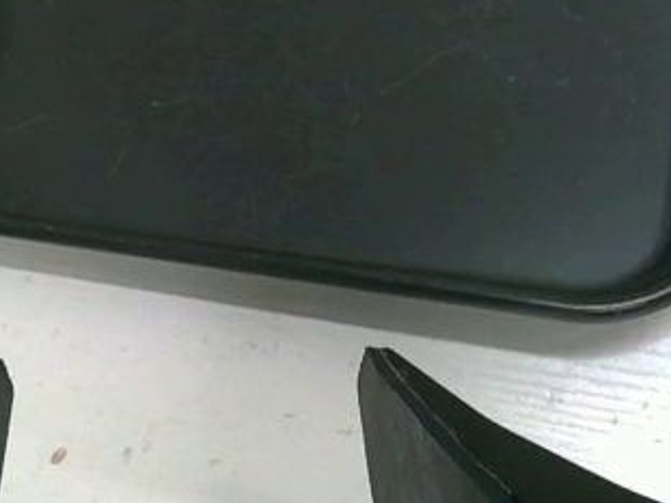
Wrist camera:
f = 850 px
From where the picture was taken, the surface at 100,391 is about 271 mm away.
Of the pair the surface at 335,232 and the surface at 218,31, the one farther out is the surface at 218,31.
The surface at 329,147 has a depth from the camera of 287 mm.
